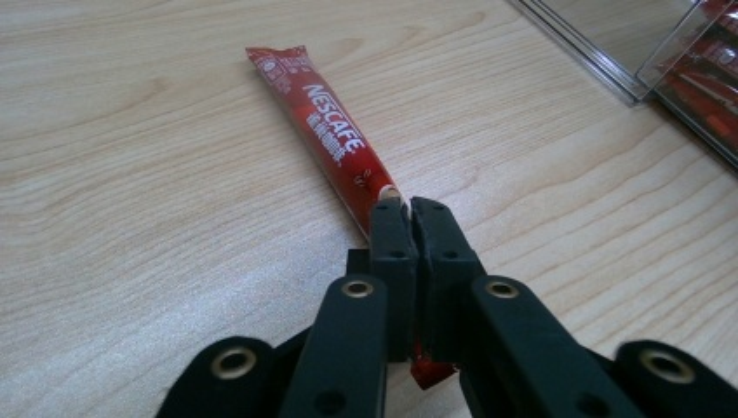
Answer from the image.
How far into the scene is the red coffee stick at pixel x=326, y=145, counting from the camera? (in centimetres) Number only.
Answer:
11.8
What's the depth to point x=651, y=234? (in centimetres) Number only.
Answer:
14.6
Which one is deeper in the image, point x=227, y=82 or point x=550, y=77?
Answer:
point x=550, y=77
